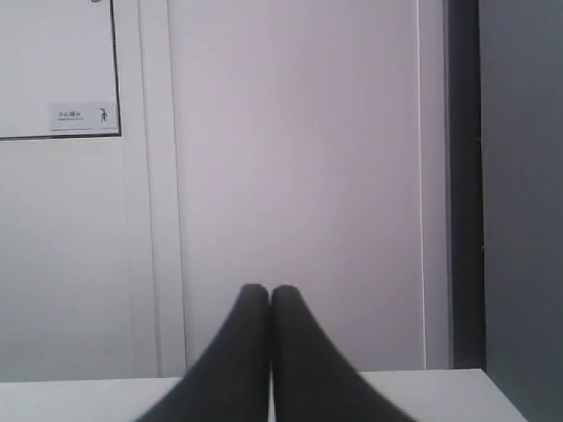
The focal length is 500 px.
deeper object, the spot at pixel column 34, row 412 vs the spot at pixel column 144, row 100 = The spot at pixel column 144, row 100.
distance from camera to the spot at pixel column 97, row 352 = 43.9 in.
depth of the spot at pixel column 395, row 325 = 42.0 in.
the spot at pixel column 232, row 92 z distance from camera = 40.8 in.
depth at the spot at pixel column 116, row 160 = 41.8 in.
